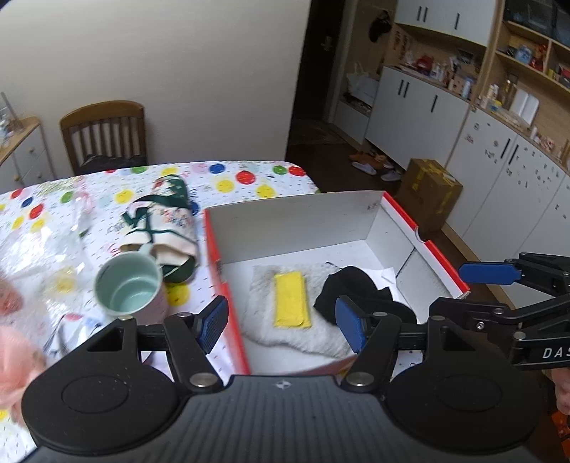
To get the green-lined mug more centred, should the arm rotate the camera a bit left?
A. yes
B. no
A
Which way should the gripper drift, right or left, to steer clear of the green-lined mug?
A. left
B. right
B
